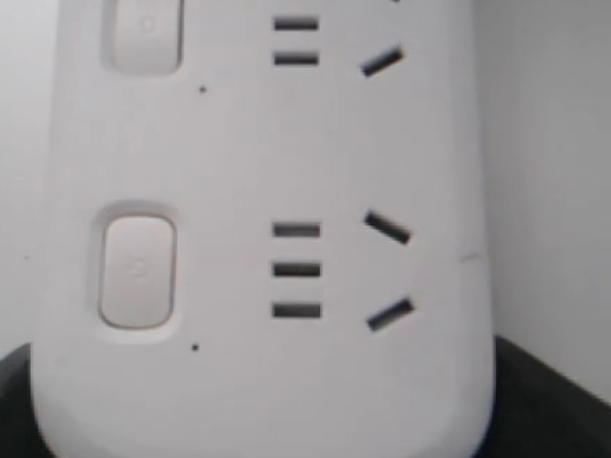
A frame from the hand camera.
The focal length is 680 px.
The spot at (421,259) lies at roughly 4.2in from the camera.
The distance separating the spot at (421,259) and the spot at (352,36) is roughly 1.6in.
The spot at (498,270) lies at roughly 5.6in from the camera.
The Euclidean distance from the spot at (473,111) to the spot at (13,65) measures 3.8in.
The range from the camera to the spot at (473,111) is 4.6in.
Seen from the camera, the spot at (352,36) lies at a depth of 4.6in.
